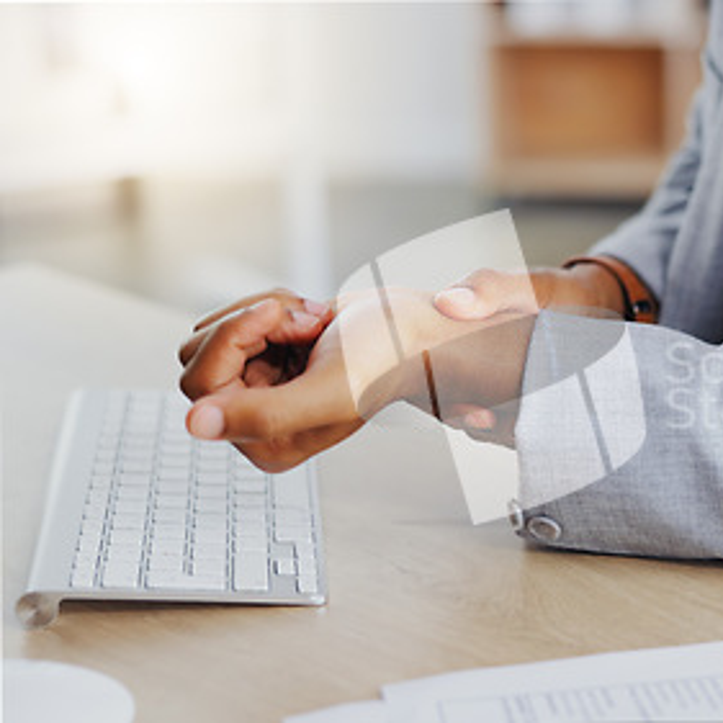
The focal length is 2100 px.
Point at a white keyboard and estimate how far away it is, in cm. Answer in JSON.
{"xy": [168, 515], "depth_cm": 93.9}
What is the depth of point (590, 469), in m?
0.92
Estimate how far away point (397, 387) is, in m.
0.92
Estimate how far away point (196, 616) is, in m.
0.88
